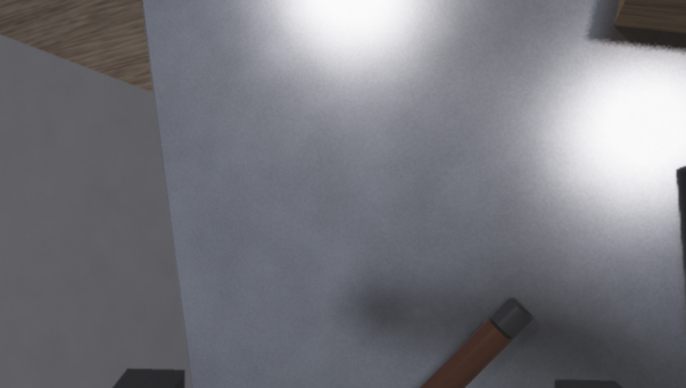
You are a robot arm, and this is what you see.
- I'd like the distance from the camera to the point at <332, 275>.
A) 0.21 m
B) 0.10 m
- A
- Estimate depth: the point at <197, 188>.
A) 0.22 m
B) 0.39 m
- A
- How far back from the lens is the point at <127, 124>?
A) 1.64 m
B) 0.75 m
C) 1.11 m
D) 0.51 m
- B
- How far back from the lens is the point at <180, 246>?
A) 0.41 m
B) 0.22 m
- B
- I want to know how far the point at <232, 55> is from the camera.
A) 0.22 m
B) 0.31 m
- A
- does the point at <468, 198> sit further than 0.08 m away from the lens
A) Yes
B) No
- A
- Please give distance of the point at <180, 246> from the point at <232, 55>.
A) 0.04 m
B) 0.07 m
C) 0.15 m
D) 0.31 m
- B
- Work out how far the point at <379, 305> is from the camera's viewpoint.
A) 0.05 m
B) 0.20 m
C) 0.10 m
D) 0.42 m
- B
